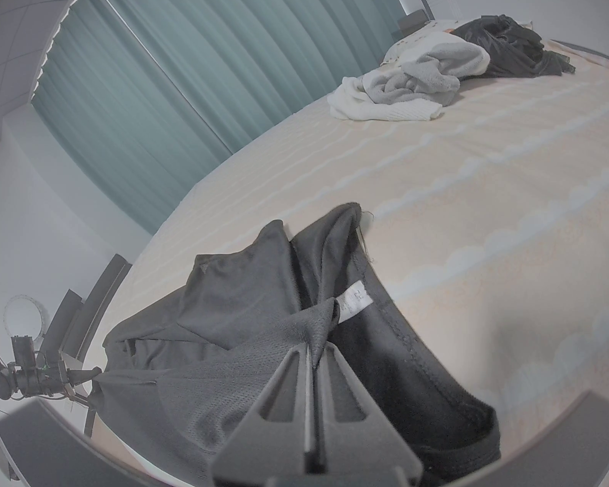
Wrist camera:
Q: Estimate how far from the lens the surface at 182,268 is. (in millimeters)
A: Along the camera's viewing axis, the surface at 182,268 is 371 mm out.
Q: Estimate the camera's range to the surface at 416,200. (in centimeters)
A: The surface at 416,200 appears at a camera distance of 15.1 cm.
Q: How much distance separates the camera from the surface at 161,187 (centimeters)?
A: The camera sees the surface at 161,187 at a depth of 177.2 cm.
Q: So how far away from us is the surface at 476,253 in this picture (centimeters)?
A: Looking through the camera, the surface at 476,253 is about 9.7 cm away.
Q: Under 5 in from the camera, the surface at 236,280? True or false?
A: false
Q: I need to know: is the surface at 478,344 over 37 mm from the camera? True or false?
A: true
